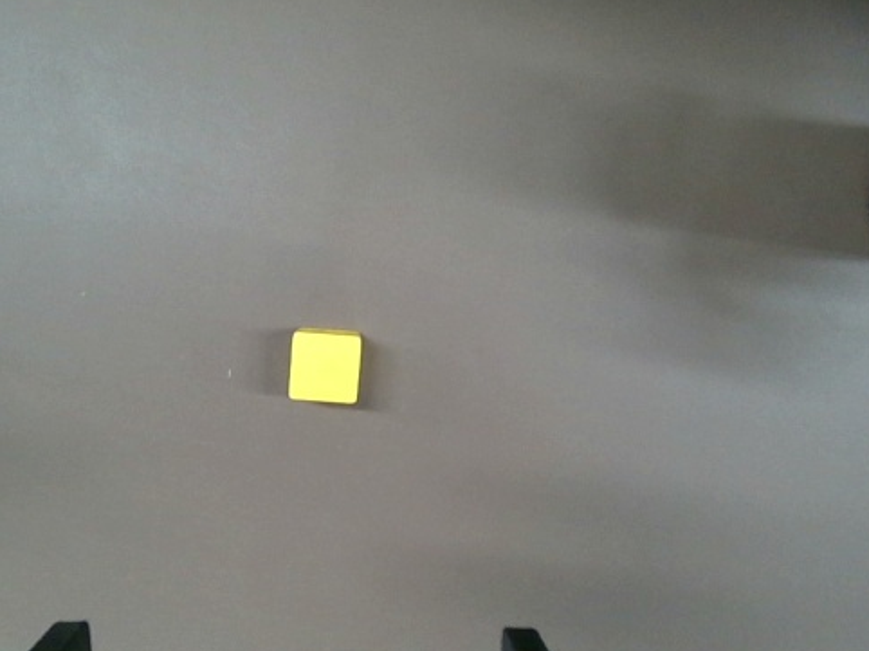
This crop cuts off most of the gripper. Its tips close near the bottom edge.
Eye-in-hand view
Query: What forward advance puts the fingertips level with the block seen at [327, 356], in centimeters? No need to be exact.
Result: 34 centimeters
